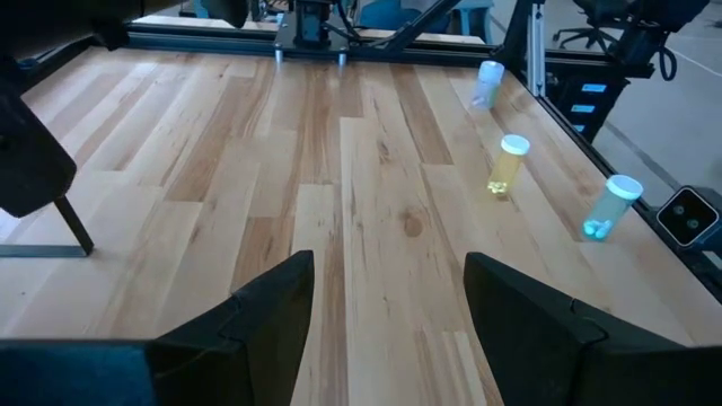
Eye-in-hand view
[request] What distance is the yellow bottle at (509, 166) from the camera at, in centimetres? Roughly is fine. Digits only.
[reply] 37
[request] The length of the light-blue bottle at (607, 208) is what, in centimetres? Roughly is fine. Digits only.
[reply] 7
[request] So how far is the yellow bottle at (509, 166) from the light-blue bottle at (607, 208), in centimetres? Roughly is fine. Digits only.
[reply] 9
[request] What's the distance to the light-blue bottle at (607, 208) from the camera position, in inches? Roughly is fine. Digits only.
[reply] 13
